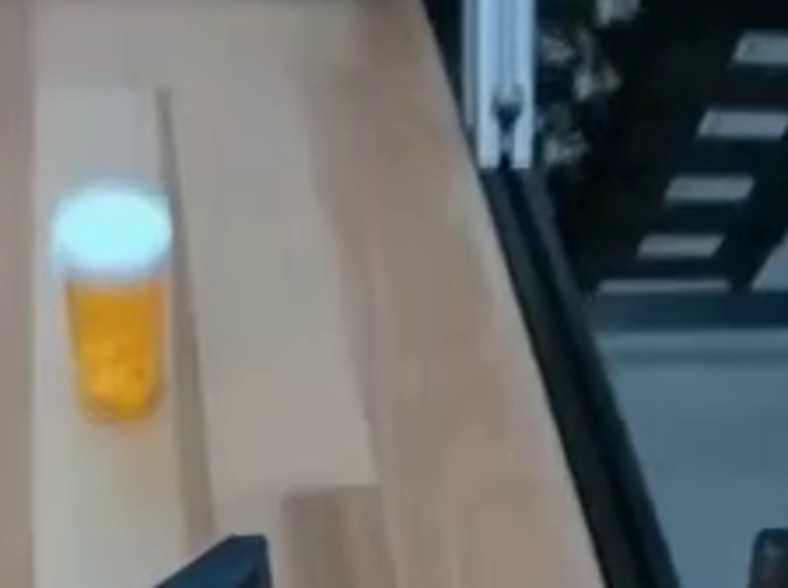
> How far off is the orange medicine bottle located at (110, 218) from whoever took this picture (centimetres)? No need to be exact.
About 26 centimetres.
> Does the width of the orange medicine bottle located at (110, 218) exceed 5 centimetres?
no
